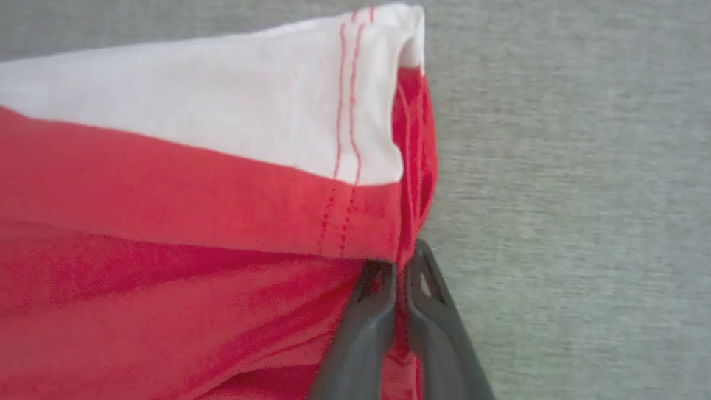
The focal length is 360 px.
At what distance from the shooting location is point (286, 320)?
10.1 cm

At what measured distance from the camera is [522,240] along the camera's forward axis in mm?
93

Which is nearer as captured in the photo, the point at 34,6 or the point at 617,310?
the point at 617,310

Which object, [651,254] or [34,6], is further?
[34,6]

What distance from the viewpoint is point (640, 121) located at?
0.293 ft

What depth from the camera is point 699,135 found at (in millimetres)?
87

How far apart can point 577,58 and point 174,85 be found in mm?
108

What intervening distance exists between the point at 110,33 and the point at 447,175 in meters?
0.101

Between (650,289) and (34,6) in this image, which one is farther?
(34,6)

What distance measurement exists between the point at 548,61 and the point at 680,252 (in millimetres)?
61

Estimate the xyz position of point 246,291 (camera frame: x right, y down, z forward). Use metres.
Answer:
(-0.030, 0.025, 0.102)

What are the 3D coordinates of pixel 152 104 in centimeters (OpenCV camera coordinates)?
(-5.6, -2.6, 10.6)

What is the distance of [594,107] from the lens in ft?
0.297

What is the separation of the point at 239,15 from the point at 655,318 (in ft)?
0.451

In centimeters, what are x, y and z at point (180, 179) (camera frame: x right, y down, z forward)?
(-4.6, -0.5, 10.1)

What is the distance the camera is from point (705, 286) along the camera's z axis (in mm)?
86

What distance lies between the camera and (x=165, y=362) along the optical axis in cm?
10.5

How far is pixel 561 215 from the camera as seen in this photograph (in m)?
0.091

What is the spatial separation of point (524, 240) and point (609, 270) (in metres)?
0.023

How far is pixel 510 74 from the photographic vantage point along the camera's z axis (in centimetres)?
9.3

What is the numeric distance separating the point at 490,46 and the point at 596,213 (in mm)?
52
